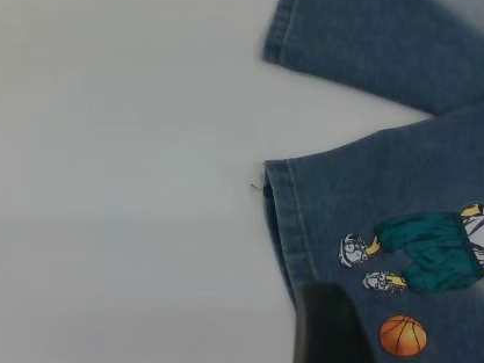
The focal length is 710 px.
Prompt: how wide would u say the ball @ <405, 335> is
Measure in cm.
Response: The ball @ <405, 335>: about 2.8 cm.

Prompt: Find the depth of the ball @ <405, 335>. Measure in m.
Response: 0.443 m, roughly.

